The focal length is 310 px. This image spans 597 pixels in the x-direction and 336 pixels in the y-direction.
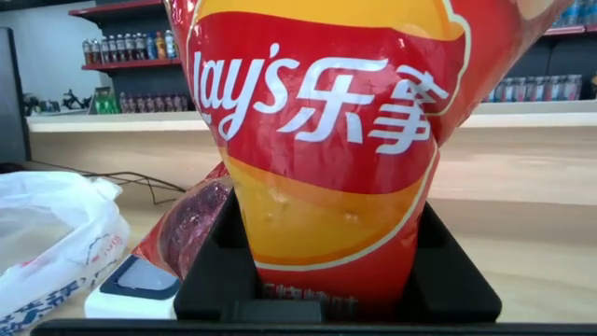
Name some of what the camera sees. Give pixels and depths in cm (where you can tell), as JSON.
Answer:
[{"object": "shopping bag", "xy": [56, 233]}, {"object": "chip bag", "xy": [336, 187]}, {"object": "scanner", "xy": [135, 285], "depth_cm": 30.2}]

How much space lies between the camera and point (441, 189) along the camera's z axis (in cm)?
54.0

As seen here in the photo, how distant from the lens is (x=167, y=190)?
71.9 cm

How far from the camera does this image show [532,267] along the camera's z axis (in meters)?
0.41

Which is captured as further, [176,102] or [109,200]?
[176,102]

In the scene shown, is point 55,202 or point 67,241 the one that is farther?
point 55,202

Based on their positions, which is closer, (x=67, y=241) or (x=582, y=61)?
(x=67, y=241)

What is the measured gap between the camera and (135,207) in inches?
26.03

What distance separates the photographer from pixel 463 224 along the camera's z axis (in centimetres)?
51.7

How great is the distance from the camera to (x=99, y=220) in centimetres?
39.7

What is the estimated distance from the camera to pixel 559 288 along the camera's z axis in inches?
14.57

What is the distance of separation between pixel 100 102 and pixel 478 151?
9.122 feet

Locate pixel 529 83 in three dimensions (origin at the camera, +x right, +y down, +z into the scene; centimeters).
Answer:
(129.3, -49.5, 170.1)

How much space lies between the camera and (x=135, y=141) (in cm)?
70.9

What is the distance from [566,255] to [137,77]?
2.61 meters

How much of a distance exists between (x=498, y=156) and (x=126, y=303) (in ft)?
1.81

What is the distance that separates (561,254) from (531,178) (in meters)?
0.12

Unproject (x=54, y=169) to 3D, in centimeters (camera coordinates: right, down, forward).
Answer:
(-64.1, -0.6, 79.3)
